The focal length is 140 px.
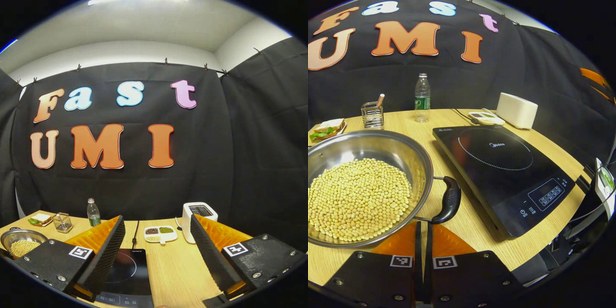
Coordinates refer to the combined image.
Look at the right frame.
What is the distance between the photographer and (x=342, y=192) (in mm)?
164

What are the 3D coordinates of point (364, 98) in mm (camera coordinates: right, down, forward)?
(-507, -363, 555)

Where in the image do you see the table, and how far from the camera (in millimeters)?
[473, 222], 207 millimeters

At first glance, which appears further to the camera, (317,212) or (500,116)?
(500,116)

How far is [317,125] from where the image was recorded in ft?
1.24

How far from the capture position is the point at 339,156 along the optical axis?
8.62 inches

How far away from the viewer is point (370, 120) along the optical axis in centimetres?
38.3

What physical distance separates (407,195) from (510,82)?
112.0 centimetres

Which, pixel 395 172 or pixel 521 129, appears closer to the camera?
pixel 395 172

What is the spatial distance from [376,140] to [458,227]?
266 millimetres

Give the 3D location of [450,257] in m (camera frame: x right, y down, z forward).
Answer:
(-0.001, 0.078, 0.067)

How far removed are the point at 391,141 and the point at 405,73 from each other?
1.916 ft

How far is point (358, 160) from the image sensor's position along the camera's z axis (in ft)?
0.80

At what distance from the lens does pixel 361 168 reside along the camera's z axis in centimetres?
22.9

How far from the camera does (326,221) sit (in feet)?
0.34

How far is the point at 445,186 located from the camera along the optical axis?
26.4cm

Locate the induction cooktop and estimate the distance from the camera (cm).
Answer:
[503, 167], 27.5 cm

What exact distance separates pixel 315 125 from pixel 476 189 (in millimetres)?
796

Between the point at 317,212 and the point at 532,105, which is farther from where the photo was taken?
the point at 532,105
